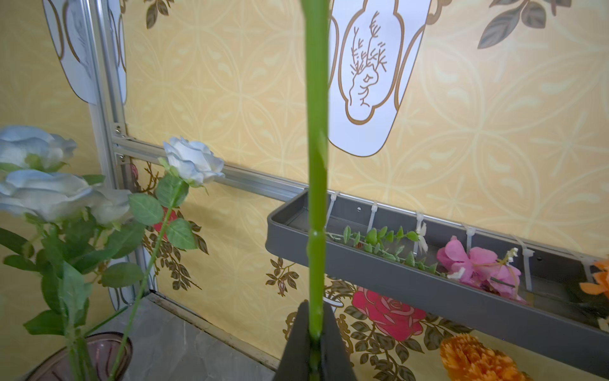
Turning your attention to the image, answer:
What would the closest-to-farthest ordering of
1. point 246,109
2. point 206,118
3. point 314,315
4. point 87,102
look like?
1. point 314,315
2. point 246,109
3. point 206,118
4. point 87,102

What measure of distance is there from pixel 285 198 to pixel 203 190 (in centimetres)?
21.9

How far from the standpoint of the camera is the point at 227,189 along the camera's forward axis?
17.49 inches

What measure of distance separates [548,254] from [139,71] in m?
0.73

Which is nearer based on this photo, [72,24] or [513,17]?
[513,17]

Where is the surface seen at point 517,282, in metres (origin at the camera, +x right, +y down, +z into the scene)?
(0.193, 0.080, 0.200)

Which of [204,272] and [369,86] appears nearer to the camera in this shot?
[369,86]

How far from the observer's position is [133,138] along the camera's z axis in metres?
0.49

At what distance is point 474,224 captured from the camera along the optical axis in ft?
1.00

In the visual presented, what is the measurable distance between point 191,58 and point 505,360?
1.848ft

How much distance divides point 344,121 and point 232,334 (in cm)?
55.6

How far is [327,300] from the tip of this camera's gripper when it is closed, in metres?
0.37

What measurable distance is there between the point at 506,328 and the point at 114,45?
73.6 cm

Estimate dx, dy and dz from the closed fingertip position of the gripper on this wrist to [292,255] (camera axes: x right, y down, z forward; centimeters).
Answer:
(-2.0, 1.3, 13.3)

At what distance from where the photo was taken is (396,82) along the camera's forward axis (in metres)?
0.30

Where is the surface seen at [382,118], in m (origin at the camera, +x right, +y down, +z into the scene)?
(0.105, -0.100, 0.314)

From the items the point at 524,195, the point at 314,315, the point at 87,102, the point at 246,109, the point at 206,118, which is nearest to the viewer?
the point at 314,315

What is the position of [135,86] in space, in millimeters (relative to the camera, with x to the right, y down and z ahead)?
(-375, -210, 457)

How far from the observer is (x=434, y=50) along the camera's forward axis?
27.4 cm

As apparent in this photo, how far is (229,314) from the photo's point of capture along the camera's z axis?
1.772 feet

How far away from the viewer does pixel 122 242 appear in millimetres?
311

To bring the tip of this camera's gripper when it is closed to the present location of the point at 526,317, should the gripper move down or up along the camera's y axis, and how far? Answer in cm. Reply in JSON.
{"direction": "down", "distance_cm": 4.0}

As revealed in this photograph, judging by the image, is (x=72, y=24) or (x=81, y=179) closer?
(x=81, y=179)

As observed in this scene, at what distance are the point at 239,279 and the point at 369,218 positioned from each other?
0.35 m

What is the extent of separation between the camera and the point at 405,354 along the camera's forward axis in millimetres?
397

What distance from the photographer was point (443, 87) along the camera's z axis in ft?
0.92

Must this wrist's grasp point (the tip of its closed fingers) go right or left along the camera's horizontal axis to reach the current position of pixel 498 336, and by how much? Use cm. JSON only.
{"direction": "right", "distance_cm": 15.3}
